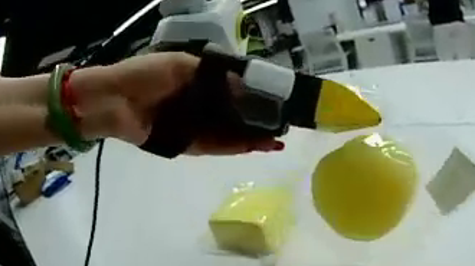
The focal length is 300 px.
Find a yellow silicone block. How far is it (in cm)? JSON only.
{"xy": [252, 223], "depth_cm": 32.4}
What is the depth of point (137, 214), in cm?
54.3
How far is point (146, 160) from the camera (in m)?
0.89
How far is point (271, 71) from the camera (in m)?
0.19
